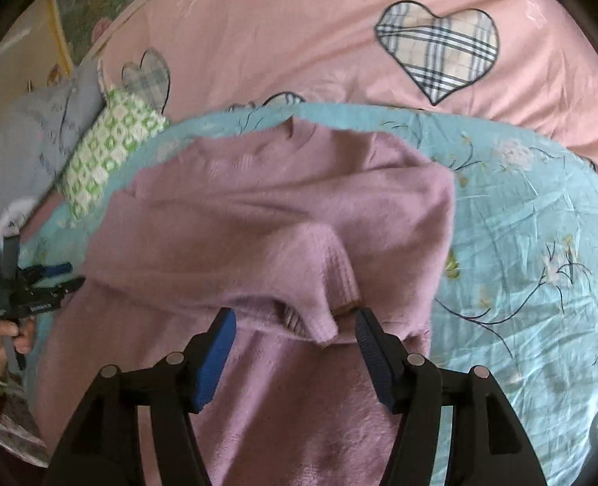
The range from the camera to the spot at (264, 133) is 30.2 cm.
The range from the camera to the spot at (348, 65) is 29.5 cm.
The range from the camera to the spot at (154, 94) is 41.0 cm.
